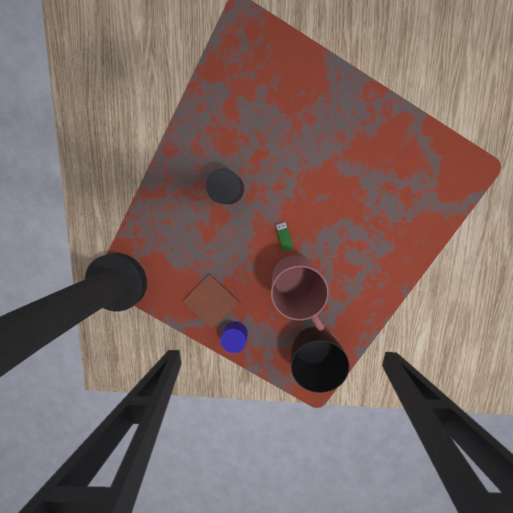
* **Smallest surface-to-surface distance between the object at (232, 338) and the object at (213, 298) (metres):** 0.013
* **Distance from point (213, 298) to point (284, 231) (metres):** 0.150
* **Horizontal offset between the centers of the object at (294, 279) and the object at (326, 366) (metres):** 0.117
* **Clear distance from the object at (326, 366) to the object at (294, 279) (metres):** 0.012
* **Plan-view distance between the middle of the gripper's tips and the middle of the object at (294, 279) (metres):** 0.053
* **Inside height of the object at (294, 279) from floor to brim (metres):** 0.074
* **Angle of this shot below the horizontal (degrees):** 79
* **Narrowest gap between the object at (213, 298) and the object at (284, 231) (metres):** 0.104
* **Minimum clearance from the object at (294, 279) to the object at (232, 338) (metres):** 0.078
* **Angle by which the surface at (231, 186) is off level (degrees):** 0
